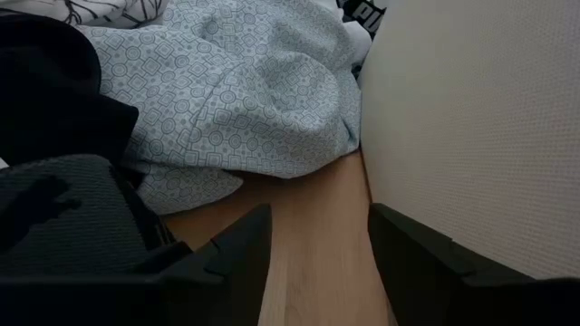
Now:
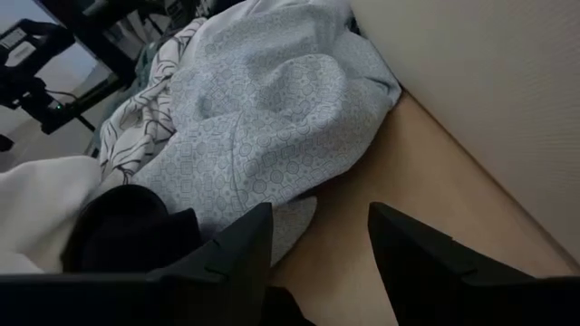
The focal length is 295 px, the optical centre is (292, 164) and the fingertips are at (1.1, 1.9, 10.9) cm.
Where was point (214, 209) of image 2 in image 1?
[155, 126]
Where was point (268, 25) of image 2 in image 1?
[305, 12]
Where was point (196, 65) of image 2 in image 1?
out of view
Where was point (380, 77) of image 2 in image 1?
[350, 125]
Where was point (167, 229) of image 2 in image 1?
[99, 111]
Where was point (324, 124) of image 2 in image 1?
[304, 130]
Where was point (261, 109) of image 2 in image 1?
[259, 73]
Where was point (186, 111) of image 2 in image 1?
[187, 15]
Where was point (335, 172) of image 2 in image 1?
[279, 173]
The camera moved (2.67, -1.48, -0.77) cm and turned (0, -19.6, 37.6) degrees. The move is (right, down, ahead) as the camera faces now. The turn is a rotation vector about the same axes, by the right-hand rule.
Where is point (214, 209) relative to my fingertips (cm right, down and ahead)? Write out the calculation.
Match in image 1: (155, 126)
Lens distortion: small
With the camera's turn undone = (155, 126) rotated by (0, 19.6, -37.6) degrees = (263, 182)
Parallax in x = 263 - 214 = 49 px
Pixels from centre = 263 - 292 = -29 px
Depth = (focal length * move right - pixels from centre * move ahead) / parallax = (295 * 2.67 - (-29) * (-0.77)) / 49 = (787.65 - 22.33) / 49 = 765.32 / 49 = 15.6 cm
Right of the camera = (x - centre x) * depth / focal length = (214 - 292) * 15.6 / 295 = -4.1 cm
Down from the camera = (y - centre y) * depth / focal length = (209 - 164) * 15.6 / 295 = 2.4 cm
Offset = (right, down, depth) - fingertips = (-4.1, 2.4, 15.6) - (1.1, 1.9, 10.9) = (-5.2, 0.5, 4.7) cm
Between the fingers? no
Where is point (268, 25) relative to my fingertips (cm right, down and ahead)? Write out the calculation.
Match in image 1: (305, 12)
Lens distortion: small
With the camera's turn undone = (305, 12) rotated by (0, 19.6, -37.6) degrees = (303, 2)
Parallax in x = 303 - 268 = 35 px
Pixels from centre = 303 - 292 = 11 px
Depth = (focal length * move right - pixels from centre * move ahead) / parallax = (295 * 2.67 - 11 * (-0.77)) / 35 = (787.65 - (-8.47)) / 35 = 796.12 / 35 = 22.7 cm
Right of the camera = (x - centre x) * depth / focal length = (268 - 292) * 22.7 / 295 = -1.8 cm
Down from the camera = (y - centre y) * depth / focal length = (25 - 164) * 22.7 / 295 = -10.7 cm
Offset = (right, down, depth) - fingertips = (-1.8, -10.7, 22.7) - (1.1, 1.9, 10.9) = (-2.9, -12.6, 11.8) cm
Between the fingers? no
